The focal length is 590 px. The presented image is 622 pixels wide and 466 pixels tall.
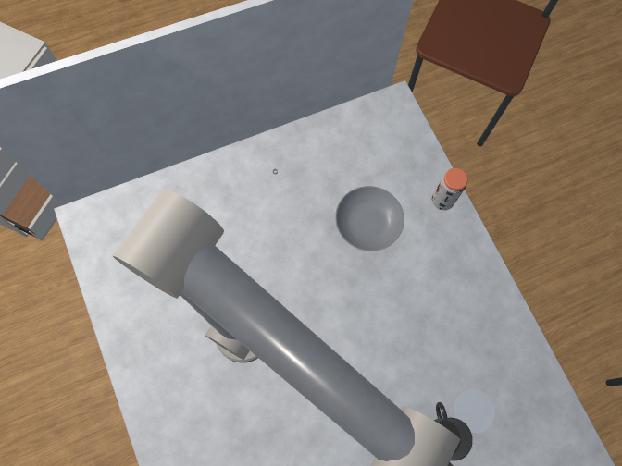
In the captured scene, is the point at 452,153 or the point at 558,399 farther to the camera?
the point at 452,153

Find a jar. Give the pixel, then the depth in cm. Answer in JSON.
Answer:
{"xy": [450, 189], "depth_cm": 143.0}

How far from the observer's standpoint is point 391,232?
1522 millimetres

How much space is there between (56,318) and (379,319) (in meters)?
1.49

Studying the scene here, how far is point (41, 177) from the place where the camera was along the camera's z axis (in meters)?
1.53

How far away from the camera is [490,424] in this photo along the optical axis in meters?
1.39

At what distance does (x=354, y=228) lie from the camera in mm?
1536

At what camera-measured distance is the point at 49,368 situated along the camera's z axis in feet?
7.63

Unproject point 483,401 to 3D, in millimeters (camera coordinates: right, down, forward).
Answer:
(414, 405, 1404)

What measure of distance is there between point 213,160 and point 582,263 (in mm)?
1710

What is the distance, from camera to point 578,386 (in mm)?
2325

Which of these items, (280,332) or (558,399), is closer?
(280,332)

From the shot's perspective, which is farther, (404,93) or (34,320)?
(34,320)

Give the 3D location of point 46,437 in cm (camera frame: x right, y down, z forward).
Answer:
(-97.3, 75.7, 224.7)

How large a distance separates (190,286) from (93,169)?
3.028 feet

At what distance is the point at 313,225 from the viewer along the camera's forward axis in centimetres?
154.1

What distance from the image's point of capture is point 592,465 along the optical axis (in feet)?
4.48

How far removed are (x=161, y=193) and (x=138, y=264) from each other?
0.11m

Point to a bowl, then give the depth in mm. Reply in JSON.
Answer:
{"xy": [369, 218], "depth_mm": 1545}
